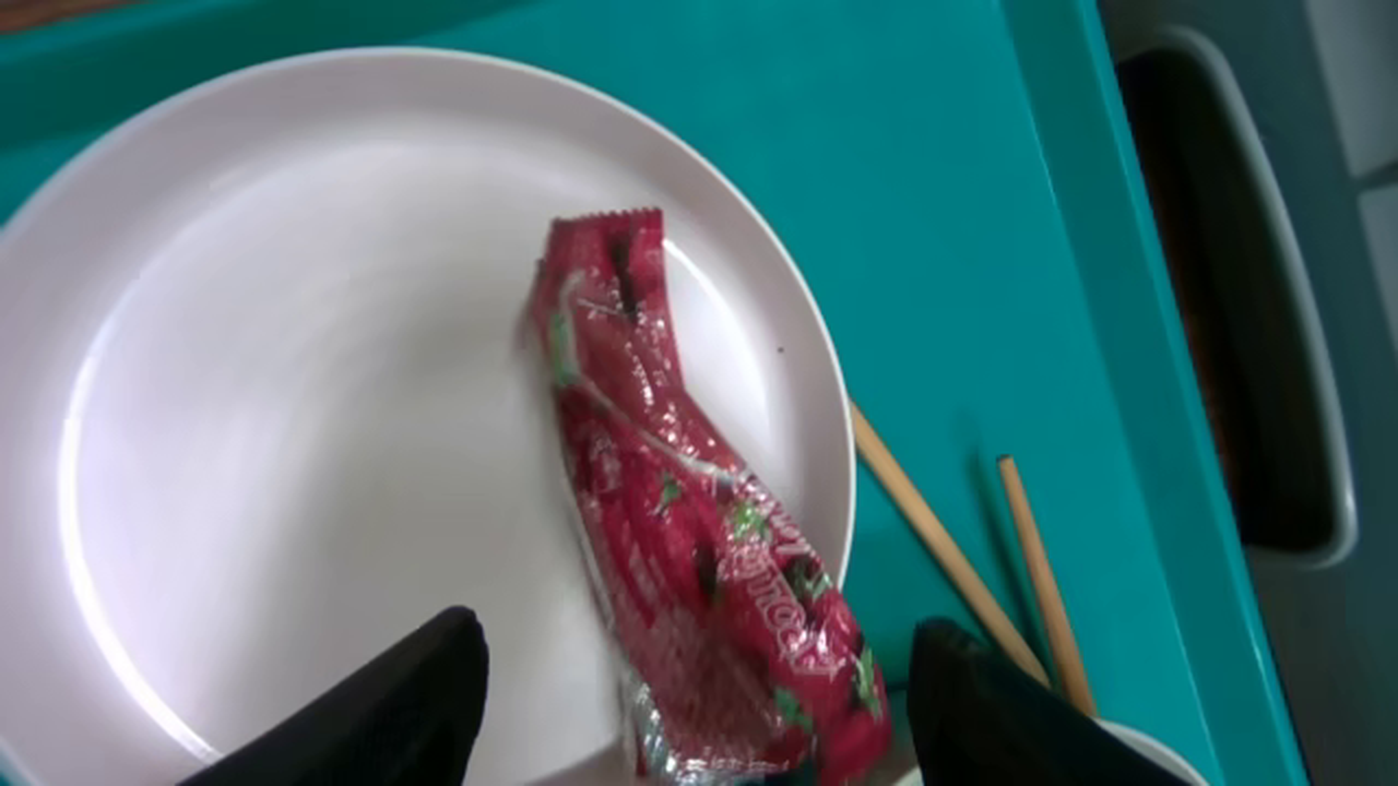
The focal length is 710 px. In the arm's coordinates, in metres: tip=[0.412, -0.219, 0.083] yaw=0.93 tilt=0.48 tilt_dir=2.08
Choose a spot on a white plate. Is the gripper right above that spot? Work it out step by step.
White plate: pixel (278, 459)
Going straight down, the gripper lands at: (640, 543)
Error right in the picture ≈ -0.080 m
Error up in the picture ≈ 0.017 m
Picture right, in the arm's axes = (cos(yaw), sin(yaw)) = (cos(0.93), sin(0.93)) = (0.598, 0.802)
Picture up, in the arm's axes = (-sin(yaw), cos(yaw)) = (-0.802, 0.598)
Move = error right × picture right + error up × picture up = -0.080 × (0.598, 0.802) + 0.017 × (-0.802, 0.598) = (-0.061, -0.054) m
Goal = tip + move = (0.412, -0.219) + (-0.061, -0.054) = (0.351, -0.273) m
Length of the move = √((-0.061)² + (-0.054)²) = 0.081 m
Lined up (within 0.02 m)? 0.081 ≥ 0.02, so no
